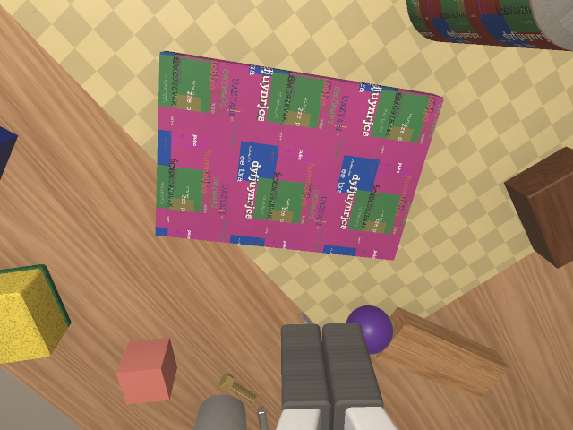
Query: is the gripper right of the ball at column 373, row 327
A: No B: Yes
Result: A
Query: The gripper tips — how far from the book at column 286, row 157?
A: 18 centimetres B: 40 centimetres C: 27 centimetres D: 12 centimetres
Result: A
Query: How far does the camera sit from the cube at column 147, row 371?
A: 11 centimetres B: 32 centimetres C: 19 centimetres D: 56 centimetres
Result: B
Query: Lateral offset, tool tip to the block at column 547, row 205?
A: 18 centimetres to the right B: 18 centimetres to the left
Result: A
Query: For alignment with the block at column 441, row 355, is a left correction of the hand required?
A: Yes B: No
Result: B
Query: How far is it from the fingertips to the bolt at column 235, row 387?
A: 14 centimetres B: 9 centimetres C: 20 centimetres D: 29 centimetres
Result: D
